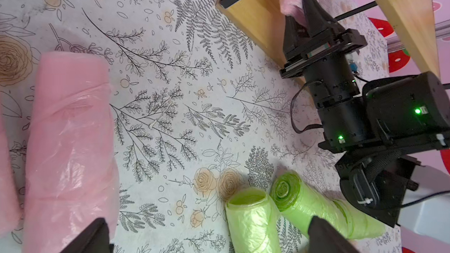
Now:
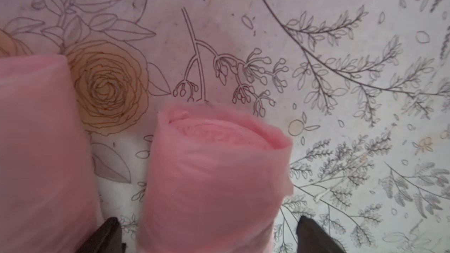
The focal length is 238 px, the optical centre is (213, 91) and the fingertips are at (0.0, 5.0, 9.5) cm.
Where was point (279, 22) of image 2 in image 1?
[102, 32]
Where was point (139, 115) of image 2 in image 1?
[26, 74]
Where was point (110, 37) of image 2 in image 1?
[9, 34]
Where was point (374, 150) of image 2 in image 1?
[174, 96]
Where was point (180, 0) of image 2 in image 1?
[47, 20]
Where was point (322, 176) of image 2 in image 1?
[148, 111]
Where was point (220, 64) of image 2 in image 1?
[73, 49]
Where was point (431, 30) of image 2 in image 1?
[179, 39]
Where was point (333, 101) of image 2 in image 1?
[141, 69]
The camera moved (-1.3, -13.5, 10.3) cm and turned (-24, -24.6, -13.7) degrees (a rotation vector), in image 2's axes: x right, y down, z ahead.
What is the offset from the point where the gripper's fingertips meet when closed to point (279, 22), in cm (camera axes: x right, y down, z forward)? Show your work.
In image 1: (102, 32)
Lens distortion: small
Without the rotation = (102, 32) rotated by (24, 24.6, 13.7) degrees = (232, -99)
Shift in y = -99 − 22 = -121 px
Pixels from centre = -99 − 91 = -190 px
Depth = (focal length × move down − pixels from centre × move ahead) ÷ shift = (238 × (-13.5) − (-190) × 10.3) ÷ (-121) = (-3213 − (-1957)) ÷ (-121) = -1256 ÷ (-121) = 10.4 cm
Right of the camera ≈ 2.8 cm
Down from the camera ≈ -2.8 cm
Offset = (right, down, depth) − fingertips = (2.8, -2.8, 10.4) − (0.0, 5.0, 9.5) = (2.8, -7.8, 0.9) cm
If I closed now, would that point be between the fingertips? no
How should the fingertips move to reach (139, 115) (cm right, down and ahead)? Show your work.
In image 1: (26, 74)
Lens distortion: small
Without the rotation = (26, 74) rotated by (24, 24.6, 13.7) degrees = (161, -53)
Shift in y = -53 − 115 = -168 px
Pixels from centre = -53 − 91 = -144 px
Depth = (focal length × move down − pixels from centre × move ahead) ÷ shift = (238 × (-13.5) − (-144) × 10.3) ÷ (-168) = (-3213 − (-1483.2)) ÷ (-168) = -1729.8 ÷ (-168) = 10.3 cm
Right of the camera = (x − centre x) × depth ÷ focal length = (139 − 213) × 10.3 ÷ 238 = -3.2 cm
Down from the camera = (y − centre y) × depth ÷ focal length = (115 − 91) × 10.3 ÷ 238 = 1.0 cm
Offset = (right, down, depth) − fingertips = (-3.2, 1.0, 10.3) − (0.0, 5.0, 9.5) = (-3.2, -4.0, 0.8) cm
If I closed now, would that point be between the fingertips? no
